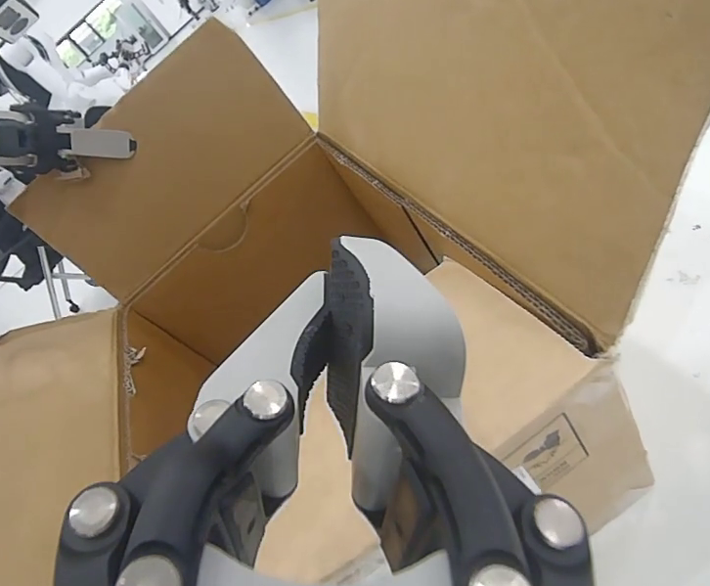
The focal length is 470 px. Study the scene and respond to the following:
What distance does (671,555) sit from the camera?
0.803 ft

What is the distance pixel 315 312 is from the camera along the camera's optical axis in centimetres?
10.8

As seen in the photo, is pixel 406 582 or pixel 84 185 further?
pixel 84 185

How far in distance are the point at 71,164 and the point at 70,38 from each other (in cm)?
644.8

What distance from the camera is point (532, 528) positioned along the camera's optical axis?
0.227 ft

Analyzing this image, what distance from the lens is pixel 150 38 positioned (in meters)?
5.492

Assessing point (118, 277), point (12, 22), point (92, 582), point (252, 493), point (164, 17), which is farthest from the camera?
point (164, 17)

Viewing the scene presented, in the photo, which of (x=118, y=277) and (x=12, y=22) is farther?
(x=118, y=277)

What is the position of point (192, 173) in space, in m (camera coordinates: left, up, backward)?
(0.152, 0.107, -0.415)

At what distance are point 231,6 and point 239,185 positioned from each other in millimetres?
6284

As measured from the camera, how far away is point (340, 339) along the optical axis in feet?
0.361

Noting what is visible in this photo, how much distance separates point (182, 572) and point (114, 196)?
412 mm

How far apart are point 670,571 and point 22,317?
3.881 m

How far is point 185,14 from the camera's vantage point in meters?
5.513

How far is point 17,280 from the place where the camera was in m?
2.272

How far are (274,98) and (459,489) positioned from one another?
0.412 m

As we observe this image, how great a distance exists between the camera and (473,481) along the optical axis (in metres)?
0.071

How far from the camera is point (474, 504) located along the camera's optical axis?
0.068 m

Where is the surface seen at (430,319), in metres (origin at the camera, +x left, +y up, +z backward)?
(-0.014, -0.006, -0.094)

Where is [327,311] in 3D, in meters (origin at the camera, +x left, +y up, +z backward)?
(0.008, -0.005, -0.109)

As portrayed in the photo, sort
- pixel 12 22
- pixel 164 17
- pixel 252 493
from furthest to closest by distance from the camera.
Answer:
pixel 164 17 > pixel 12 22 > pixel 252 493

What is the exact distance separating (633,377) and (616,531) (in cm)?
9.7

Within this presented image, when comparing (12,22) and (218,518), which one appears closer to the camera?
(218,518)
